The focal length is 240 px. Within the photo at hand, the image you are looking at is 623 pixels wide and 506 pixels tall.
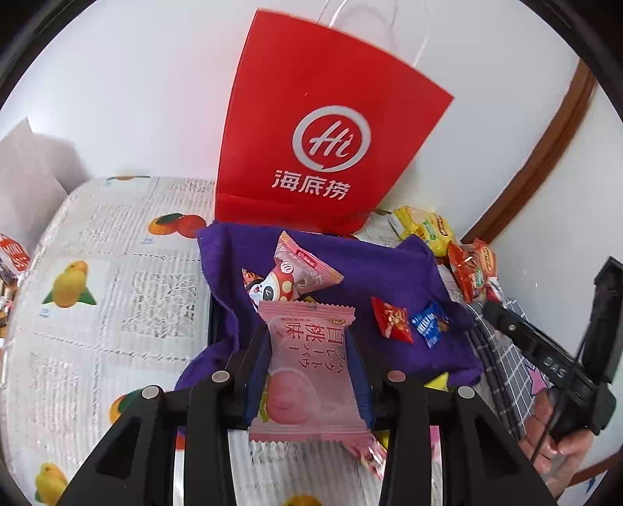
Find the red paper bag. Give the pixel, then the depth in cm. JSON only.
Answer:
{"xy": [312, 128], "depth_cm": 21.3}

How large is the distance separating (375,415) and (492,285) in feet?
0.62

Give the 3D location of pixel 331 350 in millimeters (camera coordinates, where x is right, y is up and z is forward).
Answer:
(11, -38, 110)

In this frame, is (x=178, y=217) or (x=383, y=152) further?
(x=178, y=217)

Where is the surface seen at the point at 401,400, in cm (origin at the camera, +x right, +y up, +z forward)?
(2.9, -4.0, 6.2)

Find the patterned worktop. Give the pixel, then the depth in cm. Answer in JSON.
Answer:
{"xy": [117, 292], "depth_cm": 19.8}

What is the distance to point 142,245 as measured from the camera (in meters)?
0.24

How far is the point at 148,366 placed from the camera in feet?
0.56

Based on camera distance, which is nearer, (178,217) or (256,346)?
(256,346)

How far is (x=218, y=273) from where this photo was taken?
8.75 inches

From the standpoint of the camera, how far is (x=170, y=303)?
0.714ft

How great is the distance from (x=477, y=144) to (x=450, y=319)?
0.38m

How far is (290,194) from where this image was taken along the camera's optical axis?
289 mm

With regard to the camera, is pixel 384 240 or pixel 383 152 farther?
pixel 384 240

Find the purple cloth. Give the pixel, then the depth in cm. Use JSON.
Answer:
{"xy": [389, 273], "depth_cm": 35.1}

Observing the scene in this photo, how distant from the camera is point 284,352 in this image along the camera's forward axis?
0.352 feet

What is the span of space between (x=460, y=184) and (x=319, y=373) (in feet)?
1.86

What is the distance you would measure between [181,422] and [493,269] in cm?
61.0

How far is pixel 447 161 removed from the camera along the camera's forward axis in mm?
403

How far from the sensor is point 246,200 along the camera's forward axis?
28.8 cm
